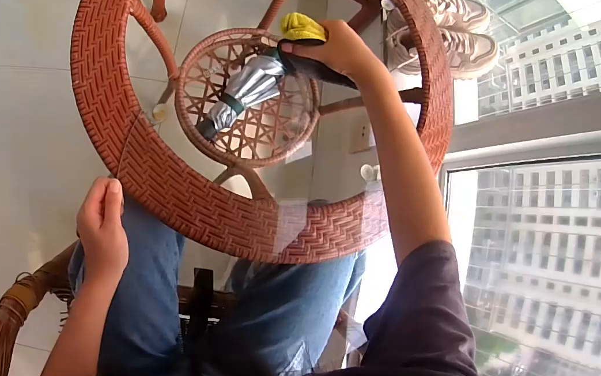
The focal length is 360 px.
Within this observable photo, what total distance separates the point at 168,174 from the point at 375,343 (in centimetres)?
27.5

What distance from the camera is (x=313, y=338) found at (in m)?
0.464

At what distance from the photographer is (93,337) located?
0.953ft

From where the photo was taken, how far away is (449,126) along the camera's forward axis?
1.720 ft

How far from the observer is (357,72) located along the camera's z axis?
382 mm

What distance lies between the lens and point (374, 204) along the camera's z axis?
464 millimetres

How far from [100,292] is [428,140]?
1.561ft

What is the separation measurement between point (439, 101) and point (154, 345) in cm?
54.7

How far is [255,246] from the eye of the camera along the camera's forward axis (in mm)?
408

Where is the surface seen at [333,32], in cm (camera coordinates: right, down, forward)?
(4.6, -18.8, 40.1)

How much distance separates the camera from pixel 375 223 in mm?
465

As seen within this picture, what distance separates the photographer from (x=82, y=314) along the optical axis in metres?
0.294

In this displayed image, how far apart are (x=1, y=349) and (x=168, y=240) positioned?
9.76 inches

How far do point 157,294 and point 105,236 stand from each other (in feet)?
0.402

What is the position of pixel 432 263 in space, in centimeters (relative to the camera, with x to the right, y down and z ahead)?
(11.7, 6.2, 28.9)

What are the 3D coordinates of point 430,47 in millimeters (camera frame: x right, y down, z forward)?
(220, -227, 519)

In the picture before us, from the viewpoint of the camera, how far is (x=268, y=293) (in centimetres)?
49.4
